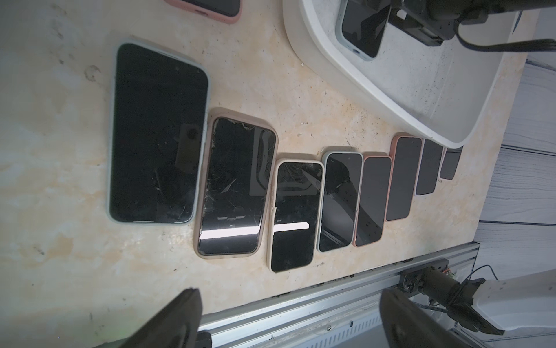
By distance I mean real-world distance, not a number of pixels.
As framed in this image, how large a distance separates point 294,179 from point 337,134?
0.092 m

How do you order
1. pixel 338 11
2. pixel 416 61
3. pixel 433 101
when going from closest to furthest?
pixel 338 11 < pixel 416 61 < pixel 433 101

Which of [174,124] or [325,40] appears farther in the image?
[174,124]

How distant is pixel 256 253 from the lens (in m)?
0.263

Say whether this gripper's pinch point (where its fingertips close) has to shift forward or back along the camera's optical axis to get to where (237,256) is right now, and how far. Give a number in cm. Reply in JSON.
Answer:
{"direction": "forward", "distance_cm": 15.0}

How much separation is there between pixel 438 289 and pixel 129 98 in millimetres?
616

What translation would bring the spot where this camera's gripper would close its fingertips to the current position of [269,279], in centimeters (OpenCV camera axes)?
(-2.0, 8.0, 18.6)

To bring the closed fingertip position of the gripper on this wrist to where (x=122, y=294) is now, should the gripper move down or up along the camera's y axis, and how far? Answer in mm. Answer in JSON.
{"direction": "down", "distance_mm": 56}

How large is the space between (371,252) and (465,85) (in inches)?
11.95

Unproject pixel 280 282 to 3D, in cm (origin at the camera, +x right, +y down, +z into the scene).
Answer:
(-0.4, 13.8, 29.1)

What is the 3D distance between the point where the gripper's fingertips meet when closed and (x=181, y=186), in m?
0.157

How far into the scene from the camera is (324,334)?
1.136 ft

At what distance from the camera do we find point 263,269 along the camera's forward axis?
273mm

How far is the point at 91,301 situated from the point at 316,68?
0.319 m

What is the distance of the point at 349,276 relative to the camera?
0.363m

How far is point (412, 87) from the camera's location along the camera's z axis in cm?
32.5

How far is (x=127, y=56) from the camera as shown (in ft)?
0.529

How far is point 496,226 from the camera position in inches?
22.86

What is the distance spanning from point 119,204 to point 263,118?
6.50 inches

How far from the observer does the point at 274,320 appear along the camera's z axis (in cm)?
29.3

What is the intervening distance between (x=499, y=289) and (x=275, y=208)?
1.414 feet

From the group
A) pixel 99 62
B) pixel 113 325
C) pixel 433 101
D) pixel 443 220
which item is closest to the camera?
pixel 99 62

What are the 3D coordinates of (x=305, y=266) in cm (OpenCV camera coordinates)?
(3.4, 12.4, 30.7)

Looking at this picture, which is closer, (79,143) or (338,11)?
(79,143)

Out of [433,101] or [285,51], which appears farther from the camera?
[433,101]

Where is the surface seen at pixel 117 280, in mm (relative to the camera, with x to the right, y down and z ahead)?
(-168, 92, 196)

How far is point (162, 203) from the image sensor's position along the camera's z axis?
0.644ft
